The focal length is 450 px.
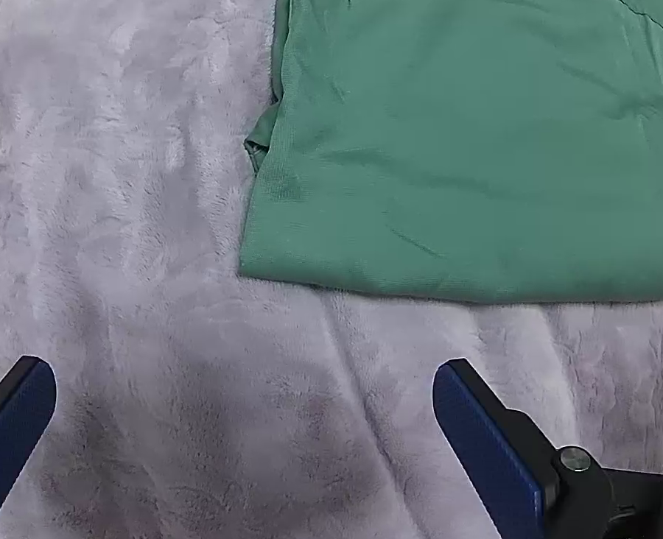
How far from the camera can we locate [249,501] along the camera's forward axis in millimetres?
233

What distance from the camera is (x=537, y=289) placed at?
27.4 centimetres

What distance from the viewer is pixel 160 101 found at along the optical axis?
254mm

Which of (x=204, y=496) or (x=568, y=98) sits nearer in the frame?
(x=204, y=496)

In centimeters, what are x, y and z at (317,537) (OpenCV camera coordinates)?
(-0.1, 16.0, 23.7)

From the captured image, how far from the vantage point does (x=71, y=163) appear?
0.236 m

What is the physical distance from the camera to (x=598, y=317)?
0.971ft

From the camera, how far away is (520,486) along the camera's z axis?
0.239 ft

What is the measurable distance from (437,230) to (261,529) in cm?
20.2

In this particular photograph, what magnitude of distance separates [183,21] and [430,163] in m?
0.190

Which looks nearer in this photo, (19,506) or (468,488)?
(19,506)

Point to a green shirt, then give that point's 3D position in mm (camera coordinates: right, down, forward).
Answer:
[510, 96], at (129, -114, 280)

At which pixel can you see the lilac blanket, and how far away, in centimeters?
[17,96], 23.2 centimeters

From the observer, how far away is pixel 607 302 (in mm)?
300

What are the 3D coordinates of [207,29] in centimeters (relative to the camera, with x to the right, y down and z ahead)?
(-7.9, -16.2, 26.6)

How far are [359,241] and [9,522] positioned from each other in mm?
277

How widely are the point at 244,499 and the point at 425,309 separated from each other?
15.4 cm

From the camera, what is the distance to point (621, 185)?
29.0 cm
